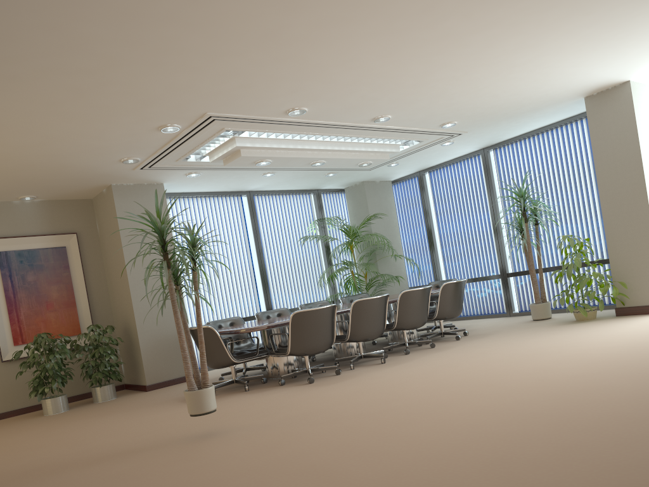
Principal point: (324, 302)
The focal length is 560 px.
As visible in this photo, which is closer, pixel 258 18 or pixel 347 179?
pixel 258 18

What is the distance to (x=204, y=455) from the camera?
4044 mm

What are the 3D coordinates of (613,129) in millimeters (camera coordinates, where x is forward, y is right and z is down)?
(7430, 3846, -2311)

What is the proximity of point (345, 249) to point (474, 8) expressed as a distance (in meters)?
7.43

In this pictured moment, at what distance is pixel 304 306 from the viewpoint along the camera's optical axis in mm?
9080

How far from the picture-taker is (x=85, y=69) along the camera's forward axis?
14.3ft

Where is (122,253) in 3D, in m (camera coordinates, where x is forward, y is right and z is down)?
(8.12, -2.94, -0.71)

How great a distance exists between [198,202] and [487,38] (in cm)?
593

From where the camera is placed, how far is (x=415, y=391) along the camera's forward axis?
5.03 m

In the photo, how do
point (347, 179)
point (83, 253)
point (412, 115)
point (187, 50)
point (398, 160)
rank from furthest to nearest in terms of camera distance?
point (347, 179), point (398, 160), point (83, 253), point (412, 115), point (187, 50)

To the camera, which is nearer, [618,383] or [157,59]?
[618,383]

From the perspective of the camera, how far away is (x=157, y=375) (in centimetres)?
823

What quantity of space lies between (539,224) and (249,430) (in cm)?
689

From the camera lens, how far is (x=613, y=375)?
438cm

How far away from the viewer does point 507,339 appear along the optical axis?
7.29 meters

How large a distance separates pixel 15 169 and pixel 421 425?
18.6ft

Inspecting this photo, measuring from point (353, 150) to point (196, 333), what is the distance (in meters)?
3.52

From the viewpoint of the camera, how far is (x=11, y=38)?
3740mm

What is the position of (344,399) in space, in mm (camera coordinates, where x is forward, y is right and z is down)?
(5217, 186, 897)

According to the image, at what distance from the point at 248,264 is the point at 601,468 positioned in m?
8.26

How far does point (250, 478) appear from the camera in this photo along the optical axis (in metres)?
3.35

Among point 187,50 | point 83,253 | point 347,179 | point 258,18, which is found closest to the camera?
point 258,18

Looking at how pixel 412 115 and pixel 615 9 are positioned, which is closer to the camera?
pixel 615 9
